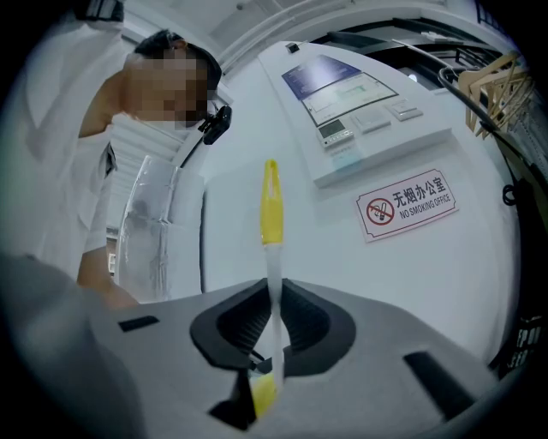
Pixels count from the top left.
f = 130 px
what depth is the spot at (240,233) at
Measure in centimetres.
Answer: 48.7
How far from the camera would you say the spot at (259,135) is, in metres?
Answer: 0.587
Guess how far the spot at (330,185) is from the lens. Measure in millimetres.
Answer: 341
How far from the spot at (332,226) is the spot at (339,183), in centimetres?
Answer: 12.3
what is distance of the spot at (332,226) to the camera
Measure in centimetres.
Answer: 31.4
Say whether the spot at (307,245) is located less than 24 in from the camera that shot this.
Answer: yes
